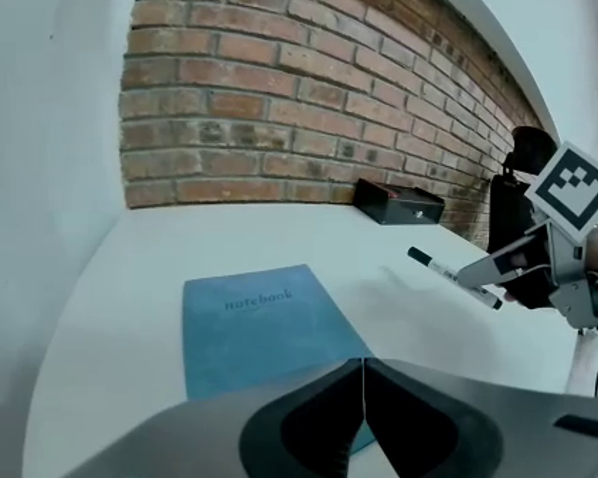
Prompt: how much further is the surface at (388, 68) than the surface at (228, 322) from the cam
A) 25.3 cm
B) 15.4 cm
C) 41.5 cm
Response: A

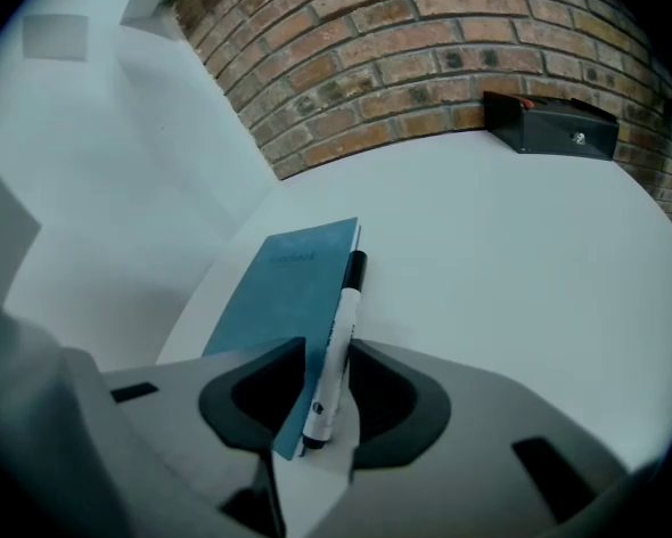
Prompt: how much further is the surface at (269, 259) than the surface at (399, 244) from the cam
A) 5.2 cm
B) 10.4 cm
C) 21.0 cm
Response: A

